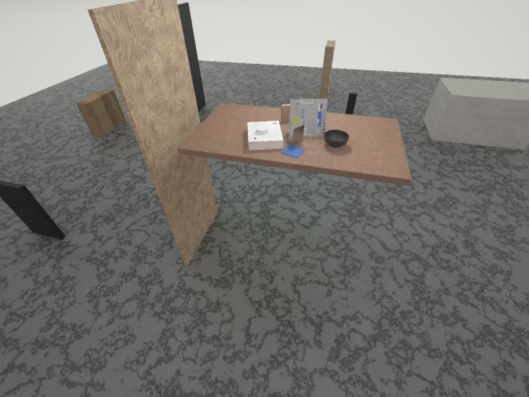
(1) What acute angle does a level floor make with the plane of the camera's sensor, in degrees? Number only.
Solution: 48
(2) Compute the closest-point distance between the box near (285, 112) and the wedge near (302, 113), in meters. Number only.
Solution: 0.09
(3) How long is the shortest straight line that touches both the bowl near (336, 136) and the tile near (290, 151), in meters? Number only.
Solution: 0.09
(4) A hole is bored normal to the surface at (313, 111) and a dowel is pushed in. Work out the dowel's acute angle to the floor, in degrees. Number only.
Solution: 19
